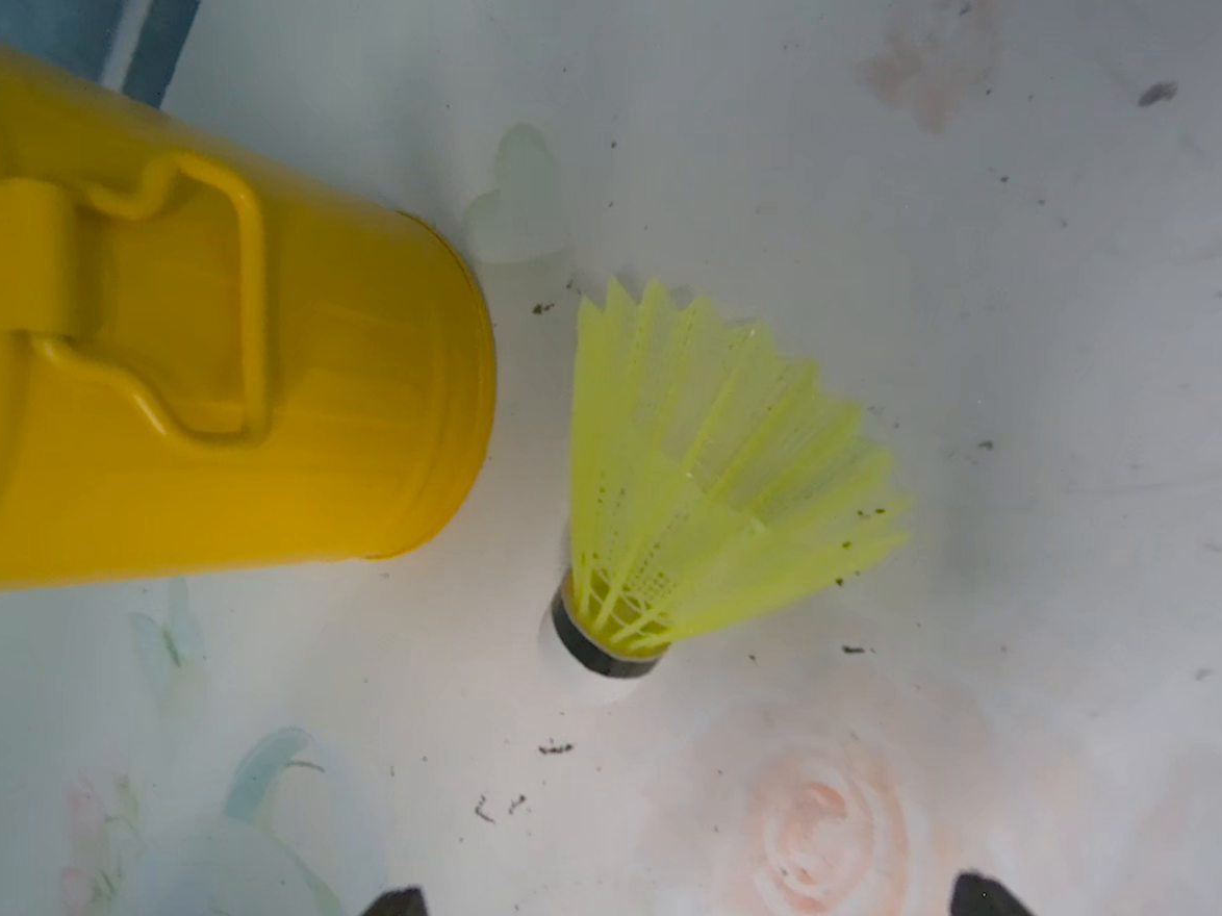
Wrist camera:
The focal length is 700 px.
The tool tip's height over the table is 6 centimetres.
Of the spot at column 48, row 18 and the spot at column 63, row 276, the spot at column 63, row 276 is higher.
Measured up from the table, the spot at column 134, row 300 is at 9 centimetres.
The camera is 15 centimetres above the table.
